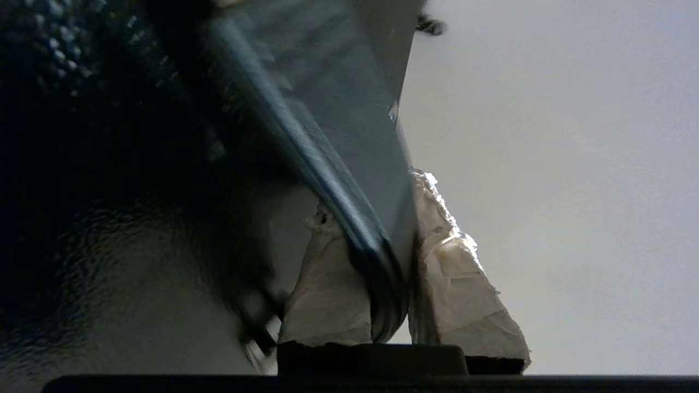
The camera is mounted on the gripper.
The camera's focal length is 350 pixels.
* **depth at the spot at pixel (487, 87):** 398 mm
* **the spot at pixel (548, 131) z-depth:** 380 mm
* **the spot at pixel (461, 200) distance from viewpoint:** 408 mm
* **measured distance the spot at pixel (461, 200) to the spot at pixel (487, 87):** 131 mm
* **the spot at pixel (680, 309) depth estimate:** 349 mm
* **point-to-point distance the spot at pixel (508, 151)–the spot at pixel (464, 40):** 138 mm
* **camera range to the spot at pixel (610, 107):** 362 mm
